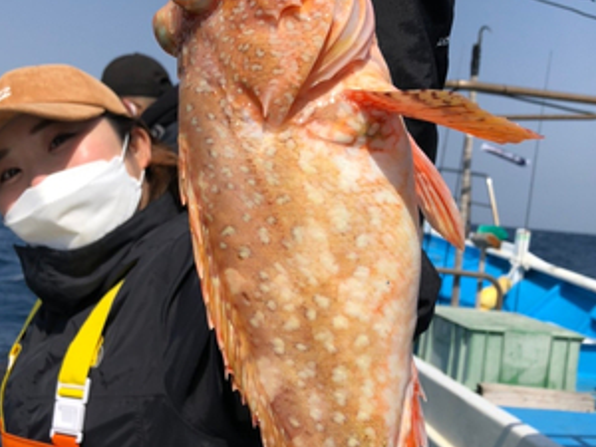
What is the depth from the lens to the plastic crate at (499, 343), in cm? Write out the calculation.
Edges: (417, 345), (578, 361)
Physical size across the view ~ 30.0 cm
Size in pixels = sqrt((578 - 417)**2 + (361 - 345)**2) = 162 px
Focal length ~ 690 px
Depth = focal length * physical size / size in pixels = 690 * 30.0 / 162 = 127.8 cm
